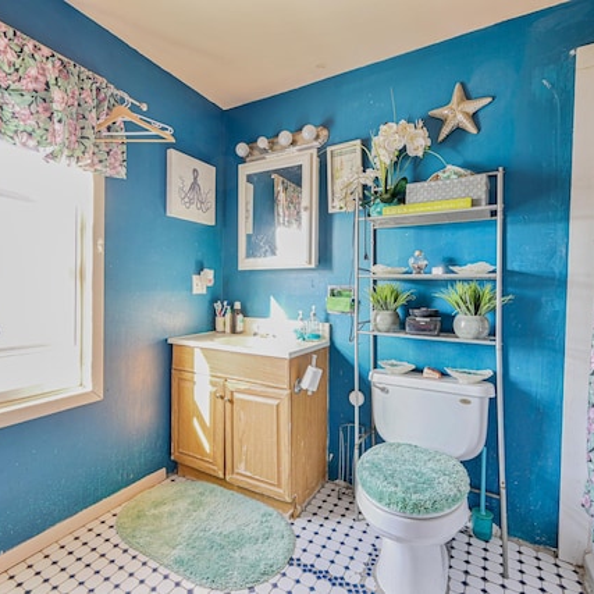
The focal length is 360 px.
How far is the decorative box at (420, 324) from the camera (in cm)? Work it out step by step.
Opposite edges: (404, 325), (441, 326)
Real size ≈ 17.2 cm
Size in pixels = √((441 - 404)² + (326 - 325)²) = 37 px
Depth = focal length · real size / size in pixels = 360 · 17.2 / 37 = 167.4 cm
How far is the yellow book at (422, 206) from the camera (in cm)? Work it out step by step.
Opposite edges: (381, 212), (472, 202)
Real size ≈ 40.9 cm
Size in pixels = √((472 - 381)² + (212 - 202)²) = 92 px
Depth = focal length · real size / size in pixels = 360 · 40.9 / 92 = 160.0 cm
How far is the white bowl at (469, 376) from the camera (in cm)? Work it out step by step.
Opposite edges: (446, 372), (494, 374)
Real size ≈ 21.8 cm
Size in pixels = √((494 - 446)² + (374 - 372)²) = 48 px
Depth = focal length · real size / size in pixels = 360 · 21.8 / 48 = 163.5 cm
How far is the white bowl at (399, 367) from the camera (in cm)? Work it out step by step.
Opposite edges: (378, 363), (415, 368)
Real size ≈ 19.0 cm
Size in pixels = √((415 - 378)² + (368 - 363)²) = 37 px
Depth = focal length · real size / size in pixels = 360 · 19.0 / 37 = 184.9 cm
